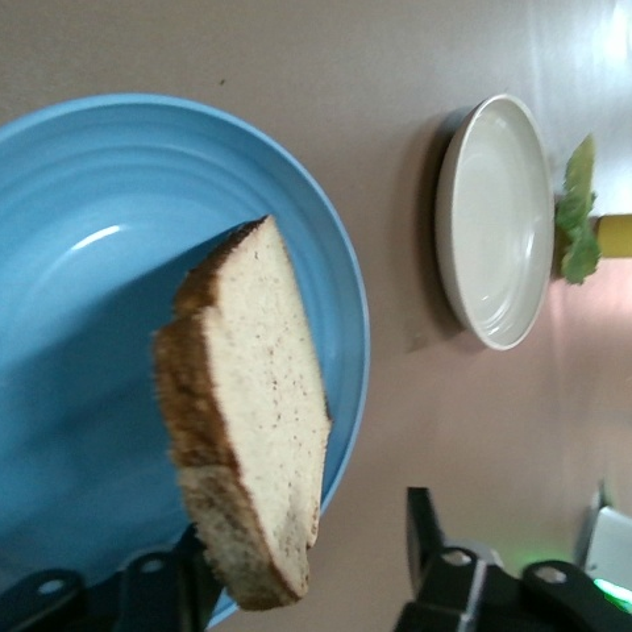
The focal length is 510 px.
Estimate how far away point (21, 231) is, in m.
0.163
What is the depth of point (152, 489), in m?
0.201
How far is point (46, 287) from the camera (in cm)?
17.0
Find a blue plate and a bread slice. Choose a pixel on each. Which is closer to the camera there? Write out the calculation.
Blue plate: pixel (70, 223), depth ≈ 17.4 cm
Bread slice: pixel (240, 387), depth ≈ 11.3 cm
Comparison: 11.3 < 17.4
Closer to the camera: bread slice
